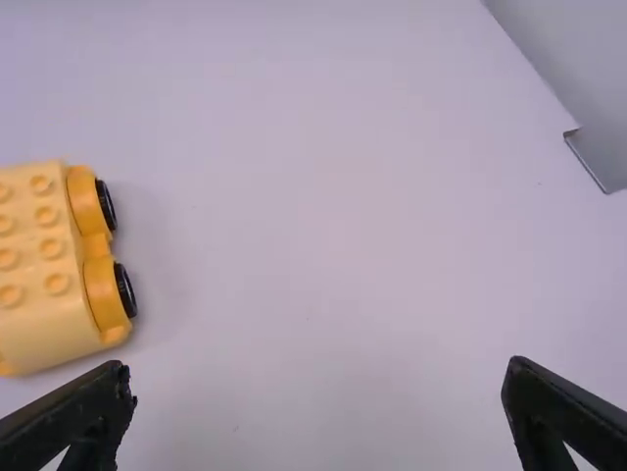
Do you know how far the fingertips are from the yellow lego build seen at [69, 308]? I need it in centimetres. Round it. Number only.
11
